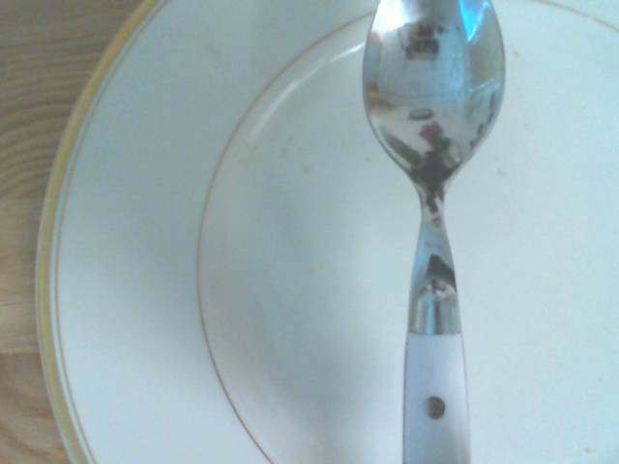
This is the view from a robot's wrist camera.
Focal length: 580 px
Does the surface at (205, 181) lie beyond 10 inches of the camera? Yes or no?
No
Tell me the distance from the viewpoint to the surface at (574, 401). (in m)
0.177 metres
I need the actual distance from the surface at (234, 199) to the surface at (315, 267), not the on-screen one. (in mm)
33 millimetres
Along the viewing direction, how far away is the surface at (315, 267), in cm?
18.2 centimetres
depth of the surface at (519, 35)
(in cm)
18.3 centimetres
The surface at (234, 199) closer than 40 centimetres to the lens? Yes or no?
Yes
